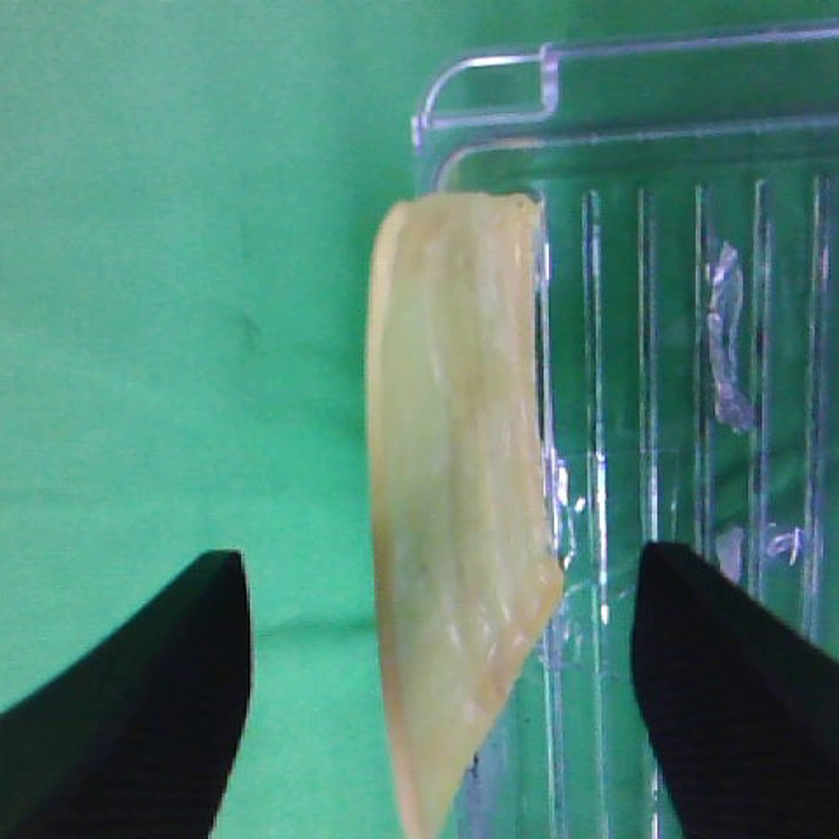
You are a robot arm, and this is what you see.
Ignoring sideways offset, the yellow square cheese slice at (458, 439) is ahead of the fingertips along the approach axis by 2.3 cm.
